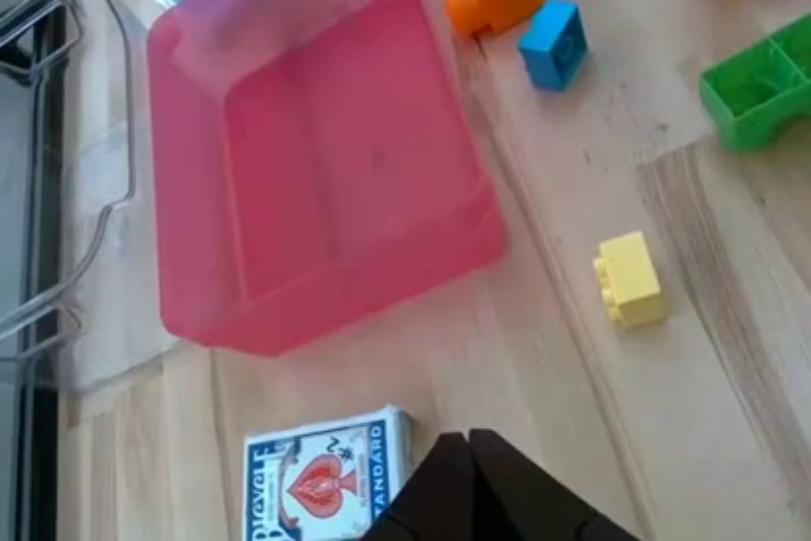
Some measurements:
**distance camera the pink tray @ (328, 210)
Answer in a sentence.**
The camera sees the pink tray at a depth of 40.2 centimeters.

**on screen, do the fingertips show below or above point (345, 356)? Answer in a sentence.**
The fingertips appear below point (345, 356) in the image.

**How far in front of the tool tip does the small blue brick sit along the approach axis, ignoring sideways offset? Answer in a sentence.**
The forward offset of the small blue brick from the gripper's fingertips along the gripper's axis is 26.8 centimeters.

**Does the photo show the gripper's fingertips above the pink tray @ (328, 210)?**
No.

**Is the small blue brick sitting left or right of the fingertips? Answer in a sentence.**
The small blue brick lies to the gripper's right.

